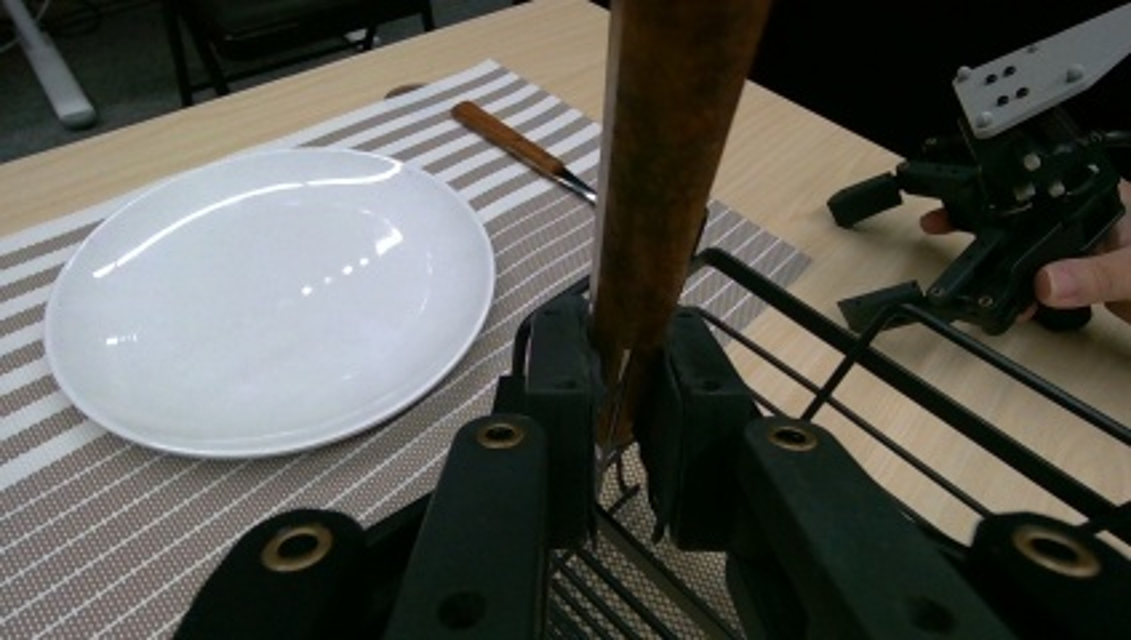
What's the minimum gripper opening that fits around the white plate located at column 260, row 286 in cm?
about 19.5 centimetres

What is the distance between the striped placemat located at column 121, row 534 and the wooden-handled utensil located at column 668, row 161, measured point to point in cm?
about 25.5 centimetres

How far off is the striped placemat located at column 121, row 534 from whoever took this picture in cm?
about 21.5 centimetres

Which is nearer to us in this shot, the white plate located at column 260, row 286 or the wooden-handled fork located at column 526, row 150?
the white plate

